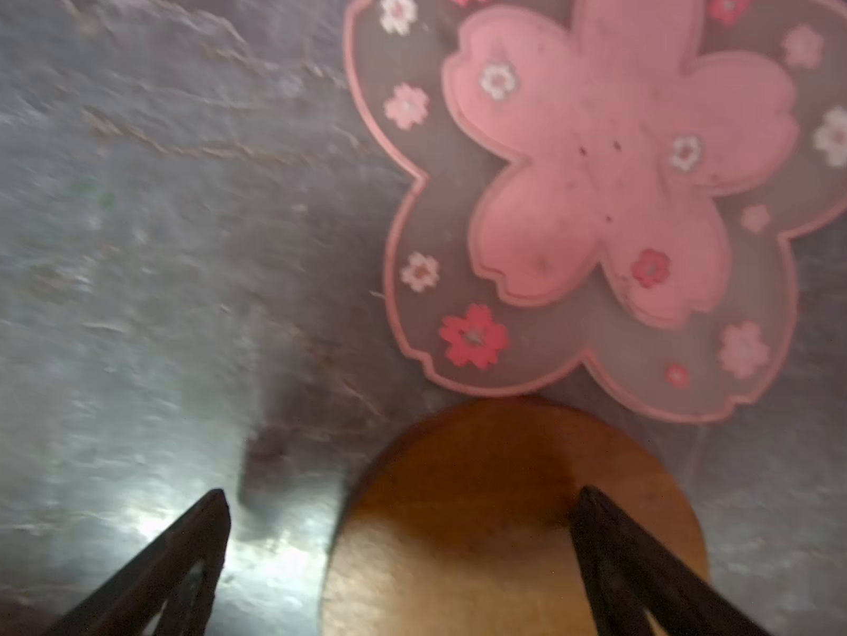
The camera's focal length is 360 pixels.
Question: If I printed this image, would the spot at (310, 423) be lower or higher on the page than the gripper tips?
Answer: higher

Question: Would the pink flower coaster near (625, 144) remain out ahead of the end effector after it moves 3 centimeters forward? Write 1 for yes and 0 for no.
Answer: 1

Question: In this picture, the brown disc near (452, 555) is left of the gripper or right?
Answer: right

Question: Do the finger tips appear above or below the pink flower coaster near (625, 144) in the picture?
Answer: below

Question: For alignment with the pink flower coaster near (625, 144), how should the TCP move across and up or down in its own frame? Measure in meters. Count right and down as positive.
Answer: 0.065, -0.082

